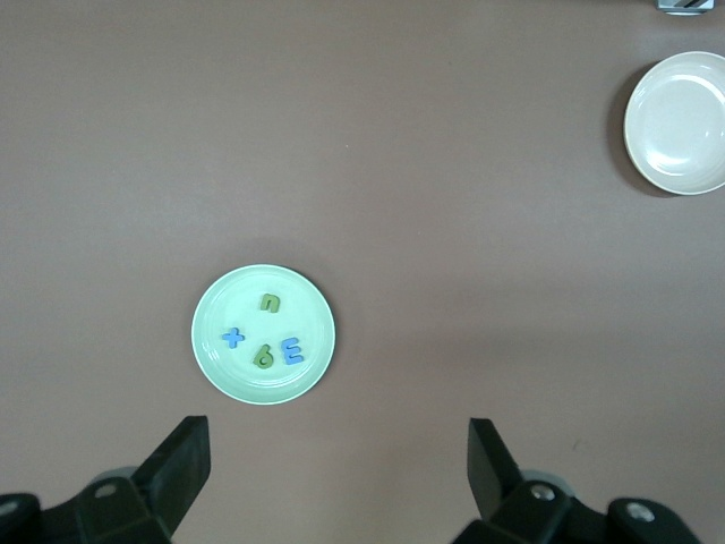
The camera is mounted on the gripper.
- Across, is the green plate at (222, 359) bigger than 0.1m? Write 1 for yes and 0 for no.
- 1
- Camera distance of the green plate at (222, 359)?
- The camera is separated from the green plate at (222, 359) by 0.632m.
